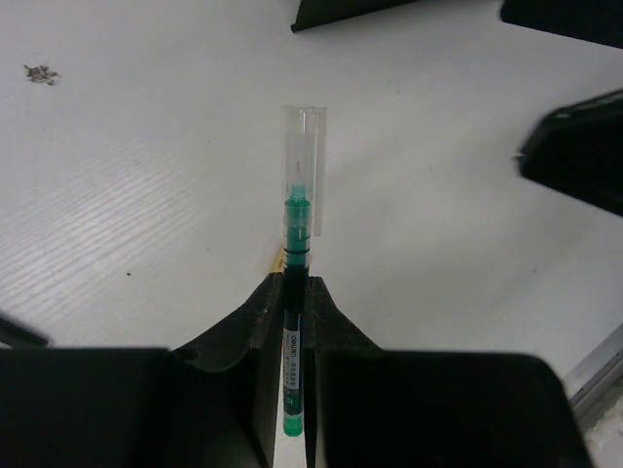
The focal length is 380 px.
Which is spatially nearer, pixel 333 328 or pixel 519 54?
pixel 333 328

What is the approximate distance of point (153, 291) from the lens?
0.892 ft

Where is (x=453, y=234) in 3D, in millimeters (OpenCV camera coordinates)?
(122, -5, 319)

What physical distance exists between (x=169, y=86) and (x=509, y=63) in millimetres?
294

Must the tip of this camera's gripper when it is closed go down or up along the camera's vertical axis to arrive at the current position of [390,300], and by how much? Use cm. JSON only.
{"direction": "down", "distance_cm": 3.2}

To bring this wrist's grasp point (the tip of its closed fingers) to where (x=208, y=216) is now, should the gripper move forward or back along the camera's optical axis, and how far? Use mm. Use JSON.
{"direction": "forward", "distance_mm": 133}

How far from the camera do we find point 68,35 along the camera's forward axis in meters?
0.270

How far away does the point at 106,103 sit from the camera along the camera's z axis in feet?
0.895

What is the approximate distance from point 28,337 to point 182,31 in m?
0.243

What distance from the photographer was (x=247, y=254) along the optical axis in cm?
28.6

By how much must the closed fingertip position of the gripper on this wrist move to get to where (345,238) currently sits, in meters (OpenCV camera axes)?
(0.035, -0.018, 0.152)

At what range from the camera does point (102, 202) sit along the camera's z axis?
0.269 meters

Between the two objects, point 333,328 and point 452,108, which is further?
point 452,108

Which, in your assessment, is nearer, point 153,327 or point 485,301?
point 153,327

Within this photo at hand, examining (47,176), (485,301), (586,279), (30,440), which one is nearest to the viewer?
(30,440)

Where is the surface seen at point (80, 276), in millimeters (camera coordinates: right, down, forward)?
(-159, 25, 263)

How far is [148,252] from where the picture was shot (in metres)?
0.273

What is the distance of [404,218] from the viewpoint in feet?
1.022

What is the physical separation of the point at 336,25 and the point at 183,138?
0.511 feet

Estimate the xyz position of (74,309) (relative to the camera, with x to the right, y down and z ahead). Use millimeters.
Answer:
(-162, 48, 261)

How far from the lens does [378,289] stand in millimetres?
304

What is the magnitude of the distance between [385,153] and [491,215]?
0.108 m

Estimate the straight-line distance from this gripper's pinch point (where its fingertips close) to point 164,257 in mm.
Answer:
159

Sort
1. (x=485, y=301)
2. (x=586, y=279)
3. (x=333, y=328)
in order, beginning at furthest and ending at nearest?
(x=586, y=279)
(x=485, y=301)
(x=333, y=328)

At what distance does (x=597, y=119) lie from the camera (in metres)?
0.063

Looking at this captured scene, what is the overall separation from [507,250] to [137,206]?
303mm
